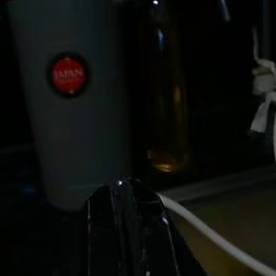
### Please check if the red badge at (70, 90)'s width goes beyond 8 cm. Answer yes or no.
No.

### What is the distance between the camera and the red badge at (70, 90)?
Around 43.0 cm.

